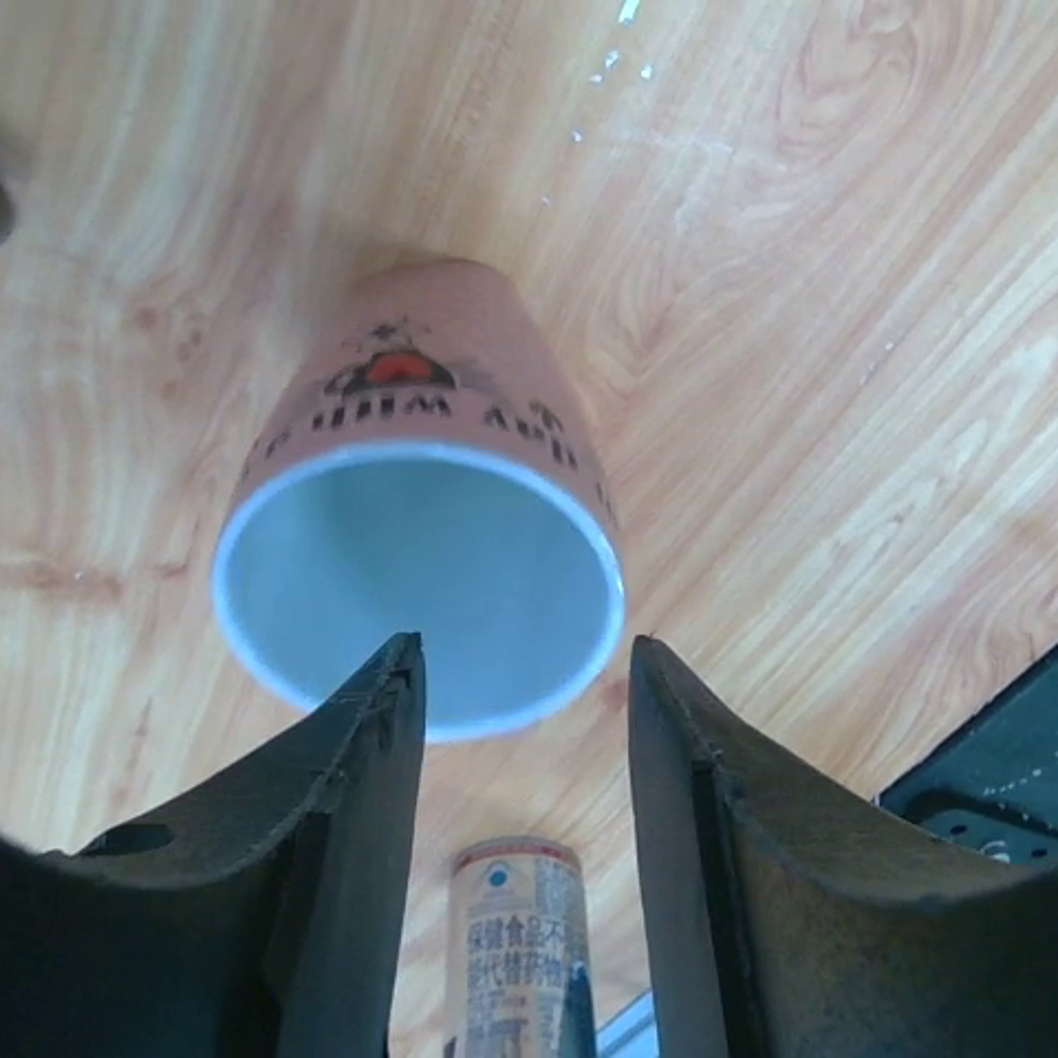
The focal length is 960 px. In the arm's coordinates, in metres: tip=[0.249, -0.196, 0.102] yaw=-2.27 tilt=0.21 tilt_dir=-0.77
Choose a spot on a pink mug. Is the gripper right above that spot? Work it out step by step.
Pink mug: pixel (404, 408)
Spot straight below the gripper: (524, 517)
Gap right in the image ≈ -0.018 m
Gap up in the image ≈ 0.033 m
Image right, in the arm's axes = (cos(yaw), sin(yaw)) = (cos(-2.27), sin(-2.27)) = (-0.644, -0.765)
Image up, in the arm's axes = (-sin(yaw), cos(yaw)) = (0.765, -0.644)
Move = gap right × image right + gap up × image up = -0.018 × (-0.644, -0.765) + 0.033 × (0.765, -0.644) = (0.037, -0.007) m
Goal = tip + move = (0.249, -0.196) + (0.037, -0.007) = (0.286, -0.203) m
Length of the move = √(0.037² + (-0.007)²) = 0.038 m
Lined up (within 0.02 m)? 0.038 ≥ 0.02, so no
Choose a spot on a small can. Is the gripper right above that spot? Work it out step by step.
Small can: pixel (521, 948)
Spot straight below the gripper: (524, 517)
Gap right in the image ≈ 0.002 m
Gap up in the image ≈ -0.207 m
Image right, in the arm's axes = (cos(yaw), sin(yaw)) = (cos(-2.27), sin(-2.27)) = (-0.644, -0.765)
Image up, in the arm's axes = (-sin(yaw), cos(yaw)) = (0.765, -0.644)
Move = gap right × image right + gap up × image up = 0.002 × (-0.644, -0.765) + (-0.207) × (0.765, -0.644) = (-0.160, 0.132) m
Goal = tip + move = (0.249, -0.196) + (-0.160, 0.132) = (0.089, -0.064) m
Length of the move = √((-0.160)² + 0.132²) = 0.207 m
Lined up (within 0.02 m)? 0.207 ≥ 0.02, so no
